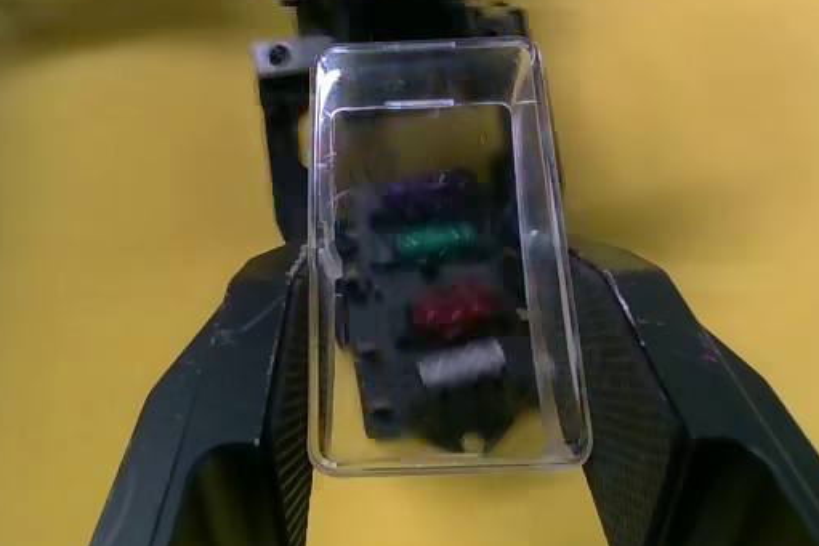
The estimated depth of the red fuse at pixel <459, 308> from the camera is 0.100 metres.
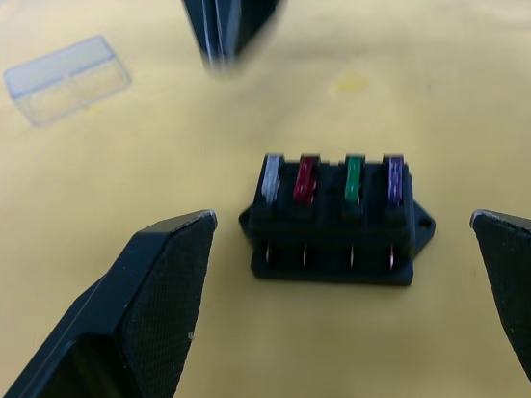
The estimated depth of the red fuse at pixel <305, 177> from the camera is 0.141 metres.
